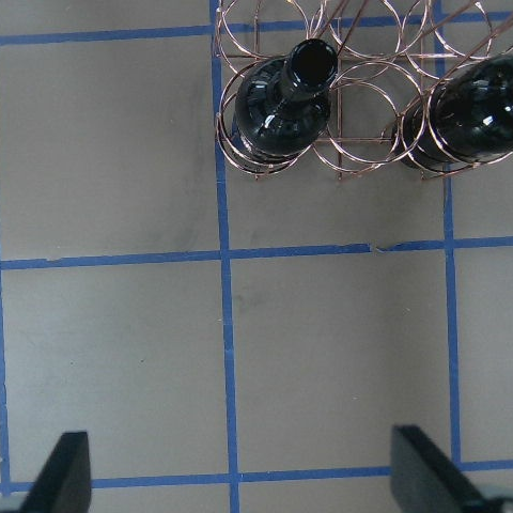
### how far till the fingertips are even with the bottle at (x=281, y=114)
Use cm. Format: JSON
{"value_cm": 19.1}

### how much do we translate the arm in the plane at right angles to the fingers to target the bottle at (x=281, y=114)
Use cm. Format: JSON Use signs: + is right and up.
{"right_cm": 4.3, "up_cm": 13.8}

